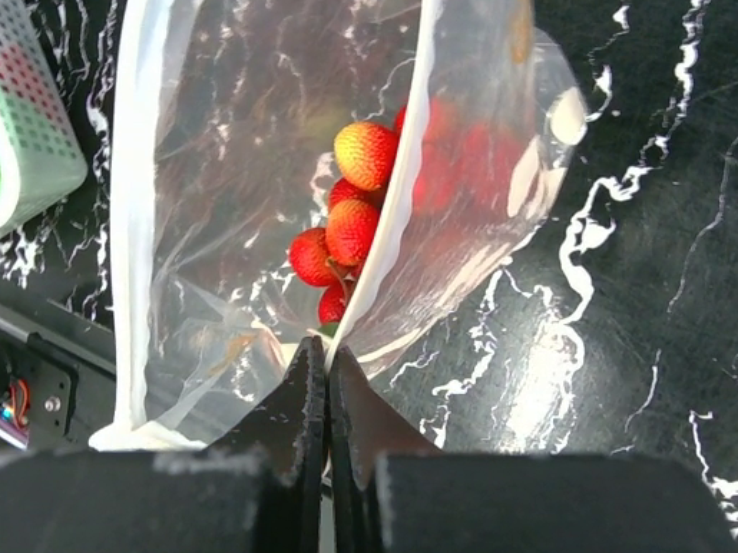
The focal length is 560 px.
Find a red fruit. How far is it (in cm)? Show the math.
Position in the image: (364, 145)
Endpoints: (356, 185), (371, 123)
Apparent size = sqrt((371 - 356)**2 + (185 - 123)**2) = 64 px
Physical size ~ 2.5 cm
Depth = focal length * physical size / apparent size = 560 * 2.5 / 64 = 21.9 cm
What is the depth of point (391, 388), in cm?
39.1
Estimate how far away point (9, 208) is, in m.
0.376
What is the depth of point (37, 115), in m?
0.423
